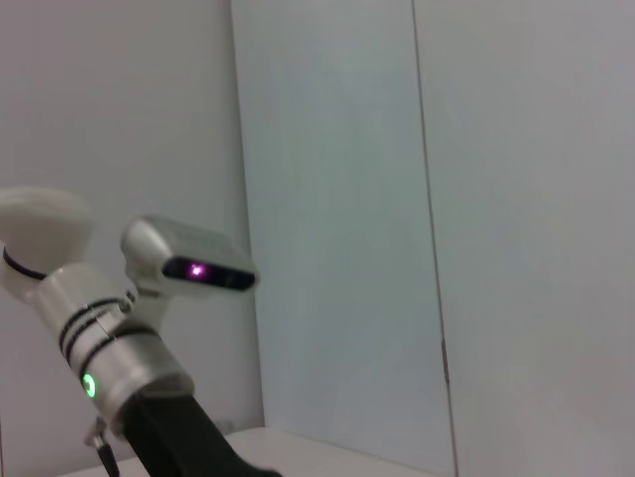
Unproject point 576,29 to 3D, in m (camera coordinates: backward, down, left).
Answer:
(-0.520, -0.179, -0.222)

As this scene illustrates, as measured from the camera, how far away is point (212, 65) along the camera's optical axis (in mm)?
997

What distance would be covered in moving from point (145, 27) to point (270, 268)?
420mm

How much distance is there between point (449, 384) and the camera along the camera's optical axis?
0.669 meters

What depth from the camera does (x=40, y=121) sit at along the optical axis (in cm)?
84.8

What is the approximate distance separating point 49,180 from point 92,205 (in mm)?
66

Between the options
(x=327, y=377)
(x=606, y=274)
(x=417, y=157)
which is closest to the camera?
(x=606, y=274)

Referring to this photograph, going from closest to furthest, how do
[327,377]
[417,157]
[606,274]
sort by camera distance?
[606,274], [417,157], [327,377]

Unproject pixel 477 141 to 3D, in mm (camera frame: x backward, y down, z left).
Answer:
(-605, -97, -161)

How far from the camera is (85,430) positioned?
86.7cm

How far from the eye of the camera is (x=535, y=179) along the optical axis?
1.826 feet

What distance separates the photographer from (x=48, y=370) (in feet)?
2.760

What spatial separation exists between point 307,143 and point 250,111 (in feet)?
0.541

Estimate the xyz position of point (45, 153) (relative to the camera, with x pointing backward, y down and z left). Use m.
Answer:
(-0.850, -0.118, 0.377)

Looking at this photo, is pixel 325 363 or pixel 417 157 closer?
pixel 417 157

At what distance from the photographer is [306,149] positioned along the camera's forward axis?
859 millimetres

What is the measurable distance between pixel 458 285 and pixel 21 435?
611 mm

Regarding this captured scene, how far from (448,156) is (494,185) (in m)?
0.068

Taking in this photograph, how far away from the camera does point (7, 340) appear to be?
812 millimetres

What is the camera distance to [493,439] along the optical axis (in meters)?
0.623

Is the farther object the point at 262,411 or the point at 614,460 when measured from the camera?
the point at 262,411

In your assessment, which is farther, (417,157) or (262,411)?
(262,411)

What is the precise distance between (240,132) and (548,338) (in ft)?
2.093
